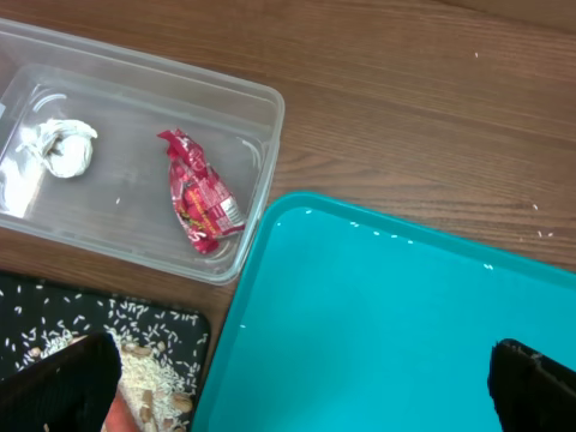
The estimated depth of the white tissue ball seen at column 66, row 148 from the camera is 0.422 meters.
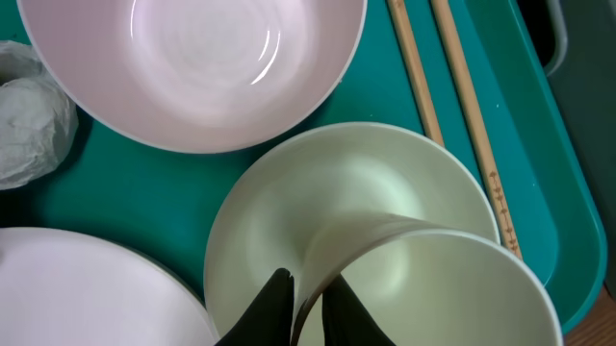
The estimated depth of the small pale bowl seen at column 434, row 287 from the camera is 0.136 meters.
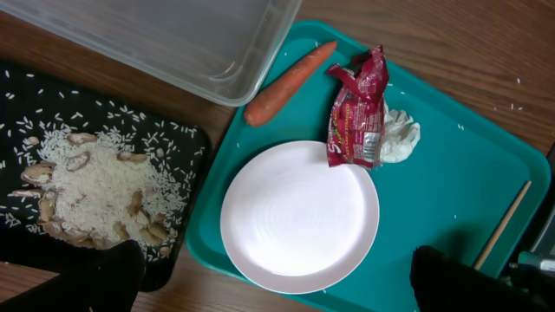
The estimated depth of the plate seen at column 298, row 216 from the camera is 0.337 meters.
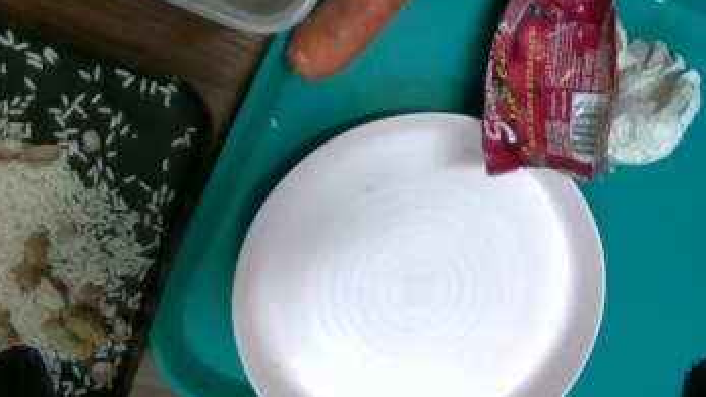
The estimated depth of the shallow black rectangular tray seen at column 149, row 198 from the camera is 0.323 meters.
